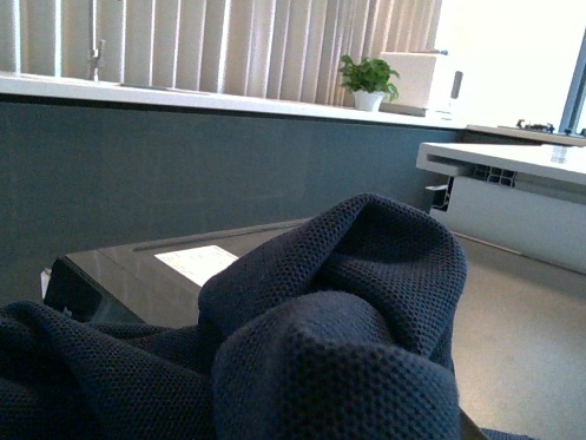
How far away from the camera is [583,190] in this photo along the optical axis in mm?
607

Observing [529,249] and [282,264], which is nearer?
[282,264]

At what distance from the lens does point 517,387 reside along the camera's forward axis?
0.315m

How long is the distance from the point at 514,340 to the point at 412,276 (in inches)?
14.05

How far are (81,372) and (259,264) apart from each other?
38mm

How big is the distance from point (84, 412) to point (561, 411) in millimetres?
305

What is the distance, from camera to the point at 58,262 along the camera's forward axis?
15.58 inches

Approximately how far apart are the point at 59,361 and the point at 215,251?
36.9cm

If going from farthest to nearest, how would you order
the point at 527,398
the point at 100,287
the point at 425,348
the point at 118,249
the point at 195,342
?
the point at 118,249 > the point at 100,287 > the point at 527,398 > the point at 195,342 > the point at 425,348

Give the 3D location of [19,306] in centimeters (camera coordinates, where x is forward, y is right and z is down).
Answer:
(9.2, -5.5, 1.7)

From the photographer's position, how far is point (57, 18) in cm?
157.3

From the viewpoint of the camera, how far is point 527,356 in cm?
35.8

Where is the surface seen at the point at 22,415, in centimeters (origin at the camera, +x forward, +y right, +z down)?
(8.4, -4.9, 3.6)

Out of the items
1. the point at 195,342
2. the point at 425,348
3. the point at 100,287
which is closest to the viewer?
the point at 425,348

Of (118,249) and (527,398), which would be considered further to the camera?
(118,249)

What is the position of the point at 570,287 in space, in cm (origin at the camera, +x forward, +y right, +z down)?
(53.8, 31.6, 7.7)

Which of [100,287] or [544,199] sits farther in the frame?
[544,199]

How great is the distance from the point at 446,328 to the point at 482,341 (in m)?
0.328

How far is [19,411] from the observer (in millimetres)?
84

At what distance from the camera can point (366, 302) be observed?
0.246 ft

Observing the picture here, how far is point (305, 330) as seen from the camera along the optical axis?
6.2 cm

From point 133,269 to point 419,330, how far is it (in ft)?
1.169

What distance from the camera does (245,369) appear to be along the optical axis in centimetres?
6.7
